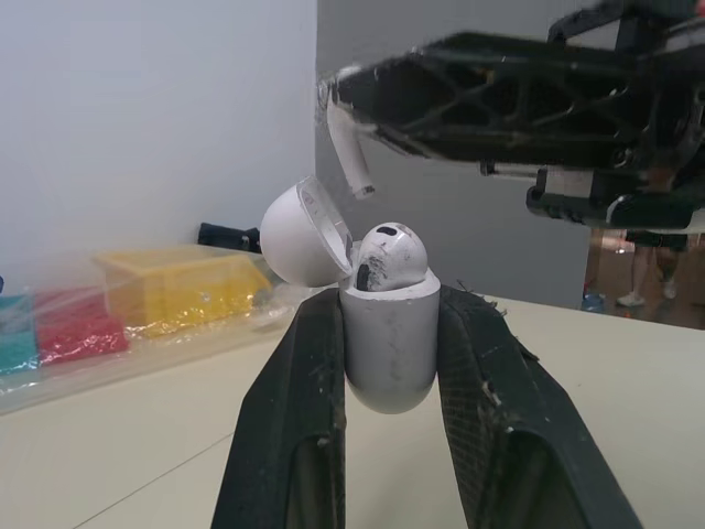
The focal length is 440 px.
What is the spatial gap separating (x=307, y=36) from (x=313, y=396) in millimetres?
986

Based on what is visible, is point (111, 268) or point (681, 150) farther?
point (111, 268)

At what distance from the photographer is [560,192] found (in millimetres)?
119

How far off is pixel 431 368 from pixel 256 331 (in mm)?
420

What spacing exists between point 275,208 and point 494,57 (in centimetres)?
5.0

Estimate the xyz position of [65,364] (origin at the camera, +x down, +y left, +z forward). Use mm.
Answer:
(89, 256, 371)

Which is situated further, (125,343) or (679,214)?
(125,343)

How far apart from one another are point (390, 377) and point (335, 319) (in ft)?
0.051

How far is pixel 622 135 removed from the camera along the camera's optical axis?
91 millimetres

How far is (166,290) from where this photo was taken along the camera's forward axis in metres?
0.491

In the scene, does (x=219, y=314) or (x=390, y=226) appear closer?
(x=390, y=226)

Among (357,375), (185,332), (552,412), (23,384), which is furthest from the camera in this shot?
(185,332)

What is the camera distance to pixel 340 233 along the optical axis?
88mm

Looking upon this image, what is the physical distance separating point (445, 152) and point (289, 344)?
49mm

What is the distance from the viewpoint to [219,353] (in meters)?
0.424

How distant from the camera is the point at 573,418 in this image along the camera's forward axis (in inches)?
2.36

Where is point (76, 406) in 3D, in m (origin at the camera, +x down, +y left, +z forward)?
(0.108, 0.211, 0.319)

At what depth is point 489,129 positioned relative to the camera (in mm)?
84

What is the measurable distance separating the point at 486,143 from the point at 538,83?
0.048 feet

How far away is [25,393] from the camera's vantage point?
0.325m

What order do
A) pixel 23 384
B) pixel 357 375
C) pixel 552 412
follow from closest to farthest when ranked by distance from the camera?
pixel 552 412 → pixel 357 375 → pixel 23 384

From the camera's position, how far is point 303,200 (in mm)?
84

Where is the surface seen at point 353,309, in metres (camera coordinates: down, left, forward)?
(0.009, 0.001, 0.081)
